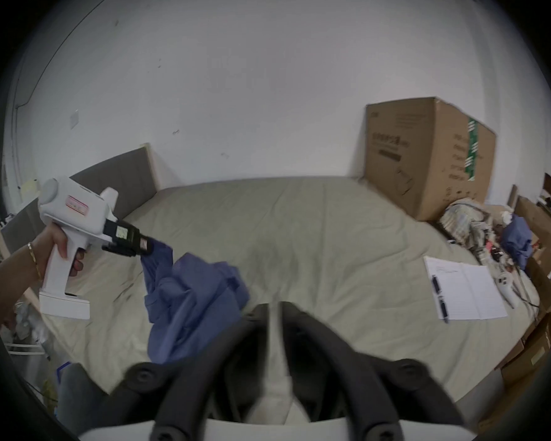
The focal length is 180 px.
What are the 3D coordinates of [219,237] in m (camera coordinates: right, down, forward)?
(-0.178, 0.055, 0.547)

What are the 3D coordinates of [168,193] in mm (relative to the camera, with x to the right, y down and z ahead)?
(-712, -184, 1041)

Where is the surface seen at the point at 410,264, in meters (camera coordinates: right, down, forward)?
(0.363, 0.114, 0.377)

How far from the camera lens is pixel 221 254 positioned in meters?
0.473

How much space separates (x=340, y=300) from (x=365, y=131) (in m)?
1.077

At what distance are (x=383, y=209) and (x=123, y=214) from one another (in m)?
1.367

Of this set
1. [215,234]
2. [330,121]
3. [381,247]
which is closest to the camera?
[381,247]

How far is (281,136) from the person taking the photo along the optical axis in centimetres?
102.1

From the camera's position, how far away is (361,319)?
274 mm

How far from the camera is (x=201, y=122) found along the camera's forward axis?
3.228 ft

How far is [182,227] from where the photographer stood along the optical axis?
622mm

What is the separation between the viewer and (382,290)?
0.323m

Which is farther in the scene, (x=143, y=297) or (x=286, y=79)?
(x=286, y=79)

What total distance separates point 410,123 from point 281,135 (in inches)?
28.77

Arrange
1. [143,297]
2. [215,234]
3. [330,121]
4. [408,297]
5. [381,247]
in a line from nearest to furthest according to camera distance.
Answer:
[408,297] → [143,297] → [381,247] → [215,234] → [330,121]

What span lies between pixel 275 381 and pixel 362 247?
1.310ft

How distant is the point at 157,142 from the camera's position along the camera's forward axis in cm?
104.0

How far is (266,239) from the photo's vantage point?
524 mm

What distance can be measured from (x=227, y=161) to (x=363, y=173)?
924 mm

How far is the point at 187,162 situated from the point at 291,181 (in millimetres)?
749

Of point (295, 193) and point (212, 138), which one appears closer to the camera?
point (295, 193)

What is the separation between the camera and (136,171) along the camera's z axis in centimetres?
91.1

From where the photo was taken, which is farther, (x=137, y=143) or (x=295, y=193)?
(x=137, y=143)
